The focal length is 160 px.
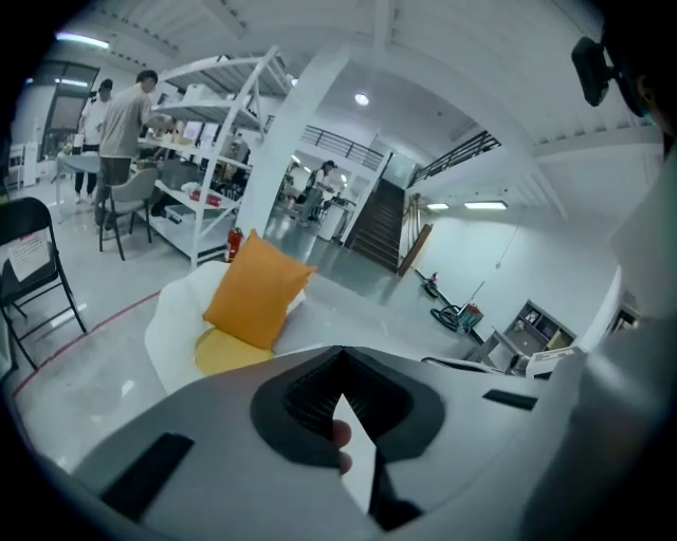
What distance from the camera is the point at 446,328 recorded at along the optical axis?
6.689 feet

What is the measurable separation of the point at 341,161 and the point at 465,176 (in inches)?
212.76

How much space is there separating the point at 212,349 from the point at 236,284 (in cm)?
33.2

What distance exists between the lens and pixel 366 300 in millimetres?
1728

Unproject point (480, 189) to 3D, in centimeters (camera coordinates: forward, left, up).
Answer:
(260.7, -302.3, 171.6)

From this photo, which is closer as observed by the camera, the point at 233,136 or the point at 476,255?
the point at 233,136

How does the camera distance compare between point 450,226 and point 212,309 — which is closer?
point 212,309

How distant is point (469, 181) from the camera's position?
2.597 m

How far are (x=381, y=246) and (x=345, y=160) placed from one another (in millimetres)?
4966

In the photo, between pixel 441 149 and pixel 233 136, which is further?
pixel 441 149

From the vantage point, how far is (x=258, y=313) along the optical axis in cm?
68.8

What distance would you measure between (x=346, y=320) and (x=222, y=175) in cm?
507.6

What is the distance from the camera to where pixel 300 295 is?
2.983 feet

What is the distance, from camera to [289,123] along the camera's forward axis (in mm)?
1129

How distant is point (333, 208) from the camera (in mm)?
3038

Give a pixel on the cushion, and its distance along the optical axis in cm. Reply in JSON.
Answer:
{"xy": [257, 291], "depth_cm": 67.1}

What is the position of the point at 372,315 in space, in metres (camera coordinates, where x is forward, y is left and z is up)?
(1.775, -0.360, -0.542)

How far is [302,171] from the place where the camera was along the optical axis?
20.835 ft
